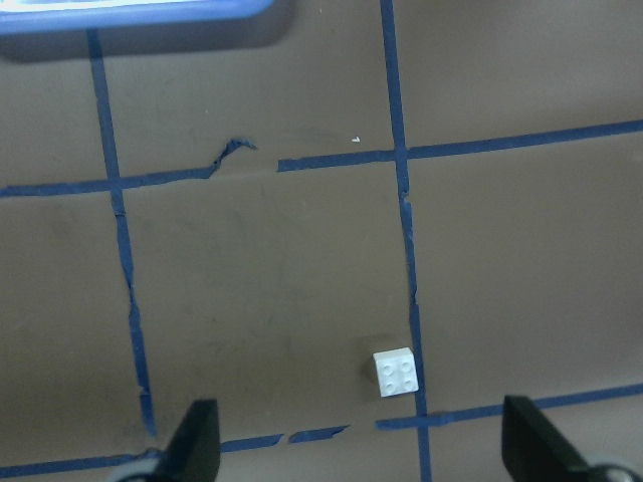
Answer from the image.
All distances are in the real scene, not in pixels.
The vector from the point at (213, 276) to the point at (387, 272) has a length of 14.8 cm.
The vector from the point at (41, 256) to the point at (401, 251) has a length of 30.1 cm.
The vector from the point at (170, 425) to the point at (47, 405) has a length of 10.5 cm.
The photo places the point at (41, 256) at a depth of 38.4 cm.
